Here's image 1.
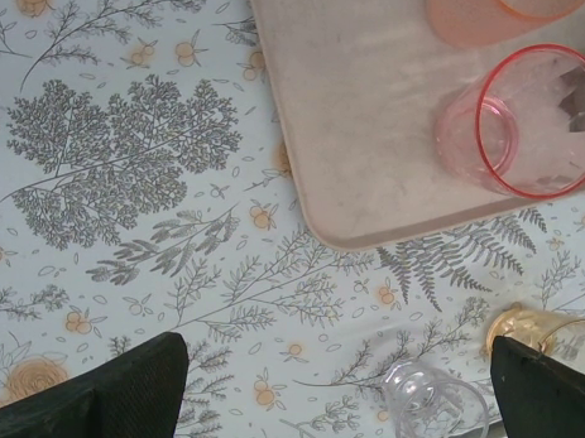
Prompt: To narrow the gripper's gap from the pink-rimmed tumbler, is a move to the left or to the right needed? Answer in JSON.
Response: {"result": "right"}

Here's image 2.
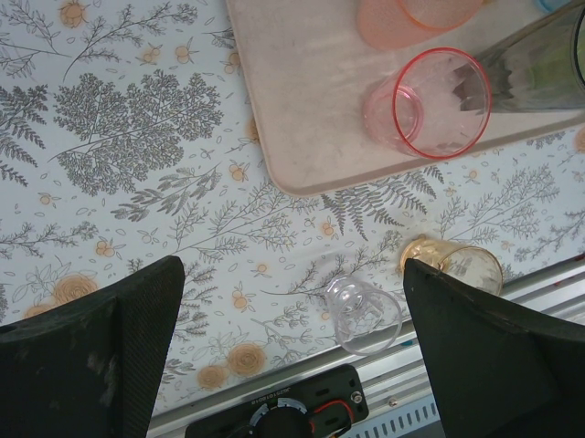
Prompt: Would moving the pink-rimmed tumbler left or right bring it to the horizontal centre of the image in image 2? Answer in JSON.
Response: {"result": "left"}

